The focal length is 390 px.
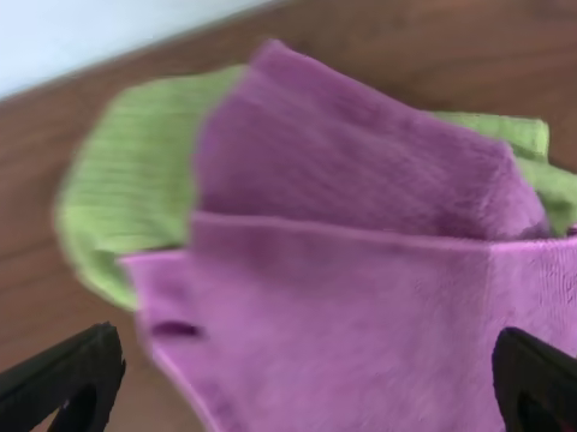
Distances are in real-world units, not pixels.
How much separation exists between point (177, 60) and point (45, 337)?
0.659 ft

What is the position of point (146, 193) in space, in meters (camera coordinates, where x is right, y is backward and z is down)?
(-0.077, -0.214, -0.012)

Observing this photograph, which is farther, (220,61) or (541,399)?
(220,61)

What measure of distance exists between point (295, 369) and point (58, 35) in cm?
27.6

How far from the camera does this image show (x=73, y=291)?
24.0 cm

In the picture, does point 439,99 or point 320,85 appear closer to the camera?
point 320,85

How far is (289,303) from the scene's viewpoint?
195mm

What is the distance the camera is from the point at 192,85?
23.6 cm

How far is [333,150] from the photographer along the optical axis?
0.20m

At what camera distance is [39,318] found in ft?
0.77

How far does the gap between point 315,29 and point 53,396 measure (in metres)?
0.29

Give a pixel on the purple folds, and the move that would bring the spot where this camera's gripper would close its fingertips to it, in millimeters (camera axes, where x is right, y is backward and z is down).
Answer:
(367, 312), offset (36, -96, 13)

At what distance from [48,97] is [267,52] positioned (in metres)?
0.17

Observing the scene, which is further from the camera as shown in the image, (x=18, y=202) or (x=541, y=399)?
(x=18, y=202)

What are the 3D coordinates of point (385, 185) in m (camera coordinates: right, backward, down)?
(0.048, -0.192, -0.015)

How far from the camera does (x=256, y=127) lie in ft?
0.67

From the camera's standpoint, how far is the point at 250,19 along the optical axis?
295mm

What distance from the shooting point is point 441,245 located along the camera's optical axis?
18.3 centimetres
